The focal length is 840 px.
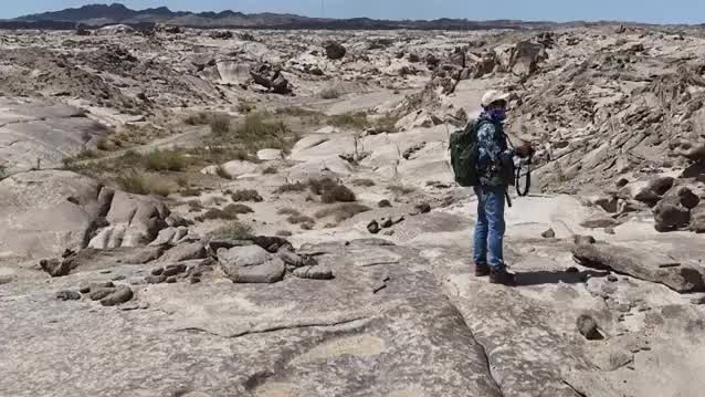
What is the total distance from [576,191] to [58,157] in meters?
18.2

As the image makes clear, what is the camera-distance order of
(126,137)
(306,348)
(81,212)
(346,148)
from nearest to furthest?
(306,348) < (81,212) < (346,148) < (126,137)

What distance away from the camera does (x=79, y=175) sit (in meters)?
14.3

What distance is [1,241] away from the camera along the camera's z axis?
12534 millimetres

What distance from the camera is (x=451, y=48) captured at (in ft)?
232

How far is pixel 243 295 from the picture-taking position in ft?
25.2

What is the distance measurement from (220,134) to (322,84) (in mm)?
23547

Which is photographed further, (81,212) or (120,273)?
(81,212)

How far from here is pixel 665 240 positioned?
9.79 meters

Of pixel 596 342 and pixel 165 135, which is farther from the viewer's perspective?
pixel 165 135

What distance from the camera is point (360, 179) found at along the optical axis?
2009 cm

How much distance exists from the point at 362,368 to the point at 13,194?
29.3 ft

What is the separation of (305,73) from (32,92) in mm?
23710

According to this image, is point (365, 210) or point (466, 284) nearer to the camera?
point (466, 284)

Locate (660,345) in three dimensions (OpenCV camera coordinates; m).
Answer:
(2.50, 1.19, 6.63)

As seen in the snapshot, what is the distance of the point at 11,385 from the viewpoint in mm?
6137

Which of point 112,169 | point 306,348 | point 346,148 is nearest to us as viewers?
point 306,348

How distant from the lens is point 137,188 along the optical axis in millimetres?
17297

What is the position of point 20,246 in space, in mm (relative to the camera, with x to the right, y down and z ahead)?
(-4653, 658, 12371)

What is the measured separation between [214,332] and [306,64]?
5308cm

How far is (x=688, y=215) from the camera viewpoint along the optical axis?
10.3m

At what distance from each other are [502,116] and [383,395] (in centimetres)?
291

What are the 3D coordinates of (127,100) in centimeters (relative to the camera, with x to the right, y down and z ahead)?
(-986, -438, 3803)
